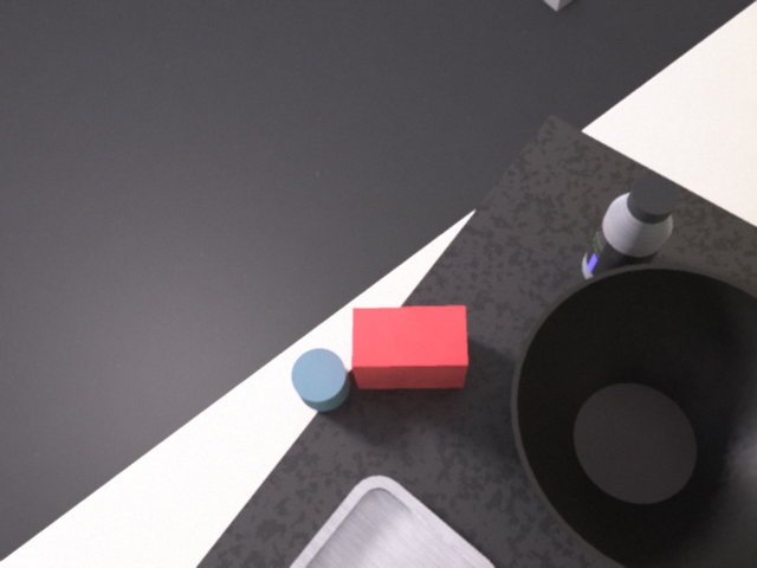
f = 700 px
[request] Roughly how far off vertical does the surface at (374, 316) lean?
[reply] 90°
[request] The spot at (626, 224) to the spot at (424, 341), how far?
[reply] 6 inches
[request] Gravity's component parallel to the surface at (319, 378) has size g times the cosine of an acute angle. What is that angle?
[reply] 90°
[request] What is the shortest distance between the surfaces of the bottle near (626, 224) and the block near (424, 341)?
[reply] 4 inches
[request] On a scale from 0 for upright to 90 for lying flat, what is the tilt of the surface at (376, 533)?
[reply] 90°
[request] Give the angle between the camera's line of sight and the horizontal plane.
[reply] 67°
